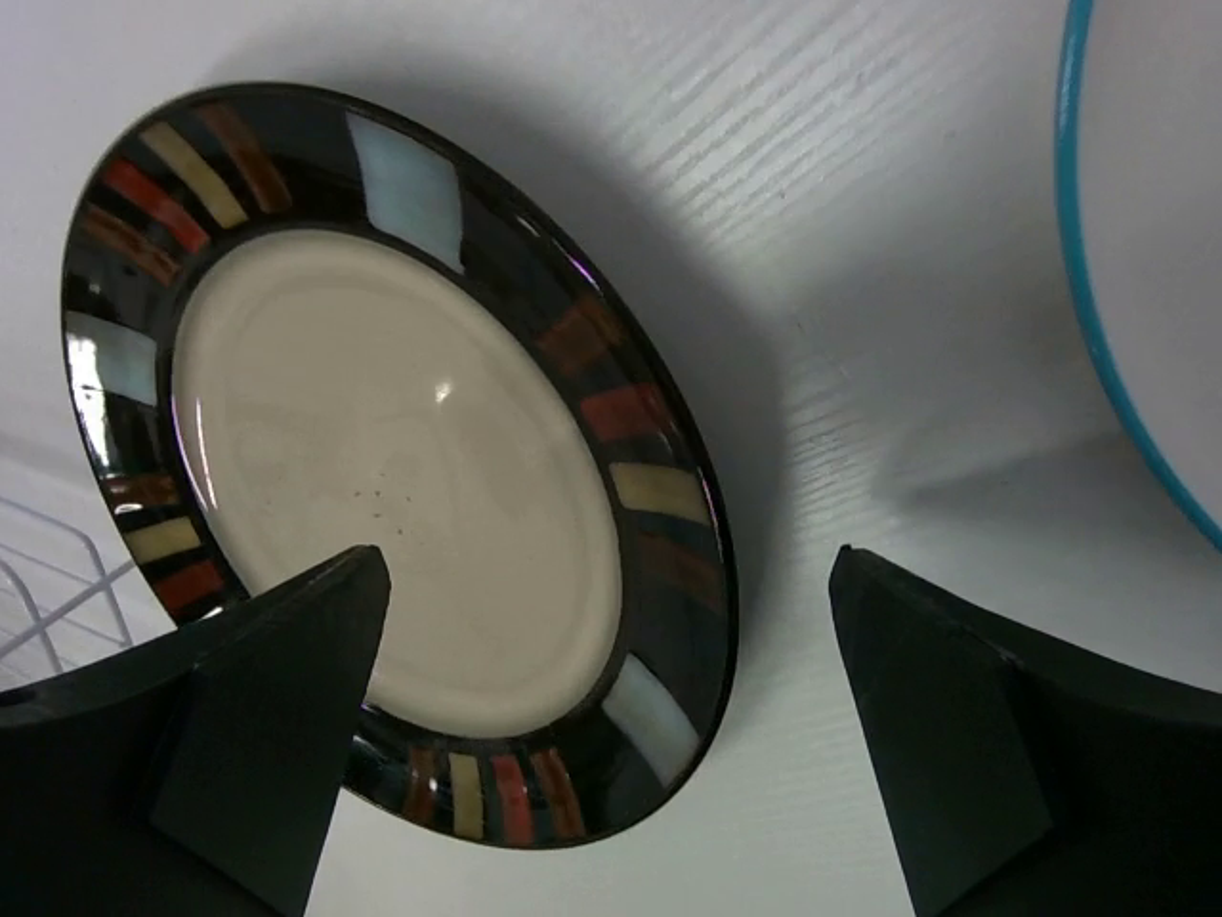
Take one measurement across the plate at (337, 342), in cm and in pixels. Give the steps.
True size ≈ 20.7 cm
Opposite edges: (98, 167), (705, 748)
Size in the image = sqrt((705 - 98)^2 + (748 - 167)^2) = 840 px
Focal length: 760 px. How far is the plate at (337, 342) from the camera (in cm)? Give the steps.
Depth = focal length * true size / size in the image = 760 * 20.7 / 840 = 18.7 cm
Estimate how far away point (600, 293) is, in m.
0.141
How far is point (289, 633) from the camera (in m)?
0.106
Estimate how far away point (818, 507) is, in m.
0.160
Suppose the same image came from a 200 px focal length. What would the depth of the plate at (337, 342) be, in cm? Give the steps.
Depth = focal length * true size / size in the image = 200 * 20.7 / 840 = 4.9 cm
